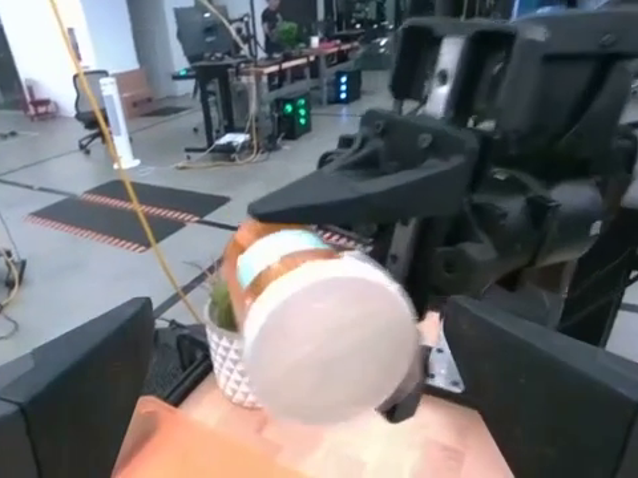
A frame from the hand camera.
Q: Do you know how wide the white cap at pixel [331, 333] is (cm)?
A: 4.2 centimeters
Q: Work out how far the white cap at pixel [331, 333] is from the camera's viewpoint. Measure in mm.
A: 104 millimeters
